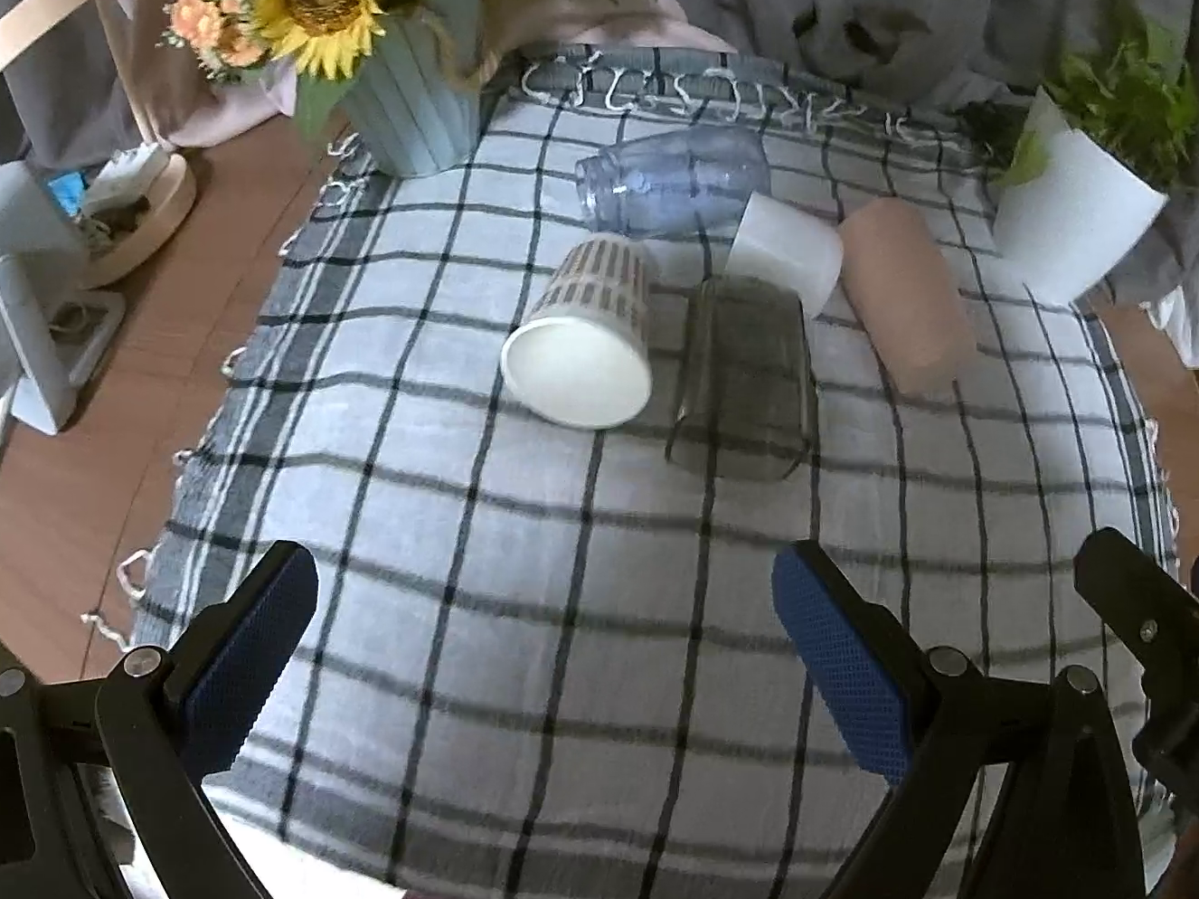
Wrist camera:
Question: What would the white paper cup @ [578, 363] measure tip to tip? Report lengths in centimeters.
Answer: The longest side of the white paper cup @ [578, 363] is approximately 10.2 cm.

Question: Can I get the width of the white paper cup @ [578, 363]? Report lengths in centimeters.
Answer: In reality, the white paper cup @ [578, 363] is 6.5 cm wide.

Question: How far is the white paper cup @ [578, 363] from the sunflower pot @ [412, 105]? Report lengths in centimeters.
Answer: The distance separating the white paper cup @ [578, 363] and the sunflower pot @ [412, 105] is roughly 25.1 cm.

